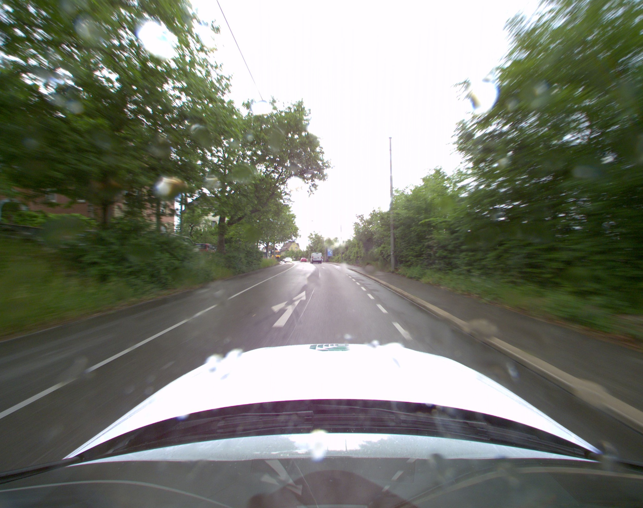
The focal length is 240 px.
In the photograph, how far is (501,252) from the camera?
7196mm

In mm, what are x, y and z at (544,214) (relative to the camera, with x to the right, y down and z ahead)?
(5127, -878, 5653)

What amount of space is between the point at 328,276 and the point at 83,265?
12087 mm

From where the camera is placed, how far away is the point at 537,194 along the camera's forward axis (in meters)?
5.75

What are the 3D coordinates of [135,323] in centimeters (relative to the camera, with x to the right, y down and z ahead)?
(-460, 169, 582)

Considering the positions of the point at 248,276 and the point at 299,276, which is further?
the point at 248,276

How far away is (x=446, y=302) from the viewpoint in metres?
6.80

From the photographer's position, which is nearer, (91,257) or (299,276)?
(91,257)

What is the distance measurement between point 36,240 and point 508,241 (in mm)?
14595

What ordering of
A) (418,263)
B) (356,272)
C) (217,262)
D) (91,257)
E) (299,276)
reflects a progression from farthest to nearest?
(356,272) > (217,262) > (299,276) > (418,263) > (91,257)

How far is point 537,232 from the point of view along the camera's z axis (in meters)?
5.89

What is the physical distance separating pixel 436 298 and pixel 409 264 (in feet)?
28.3

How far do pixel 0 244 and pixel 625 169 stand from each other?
14894mm

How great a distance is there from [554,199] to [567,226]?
0.74 m

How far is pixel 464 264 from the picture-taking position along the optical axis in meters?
9.01

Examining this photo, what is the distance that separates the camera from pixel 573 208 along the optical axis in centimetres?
445

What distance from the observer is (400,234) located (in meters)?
16.4

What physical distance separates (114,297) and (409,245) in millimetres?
14668

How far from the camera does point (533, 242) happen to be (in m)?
6.07

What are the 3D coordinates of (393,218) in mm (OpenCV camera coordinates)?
(4431, -2237, 15915)

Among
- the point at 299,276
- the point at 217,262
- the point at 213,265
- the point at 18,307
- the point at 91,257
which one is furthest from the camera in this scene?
the point at 217,262

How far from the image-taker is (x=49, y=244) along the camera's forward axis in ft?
27.2

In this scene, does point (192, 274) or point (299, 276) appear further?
point (299, 276)
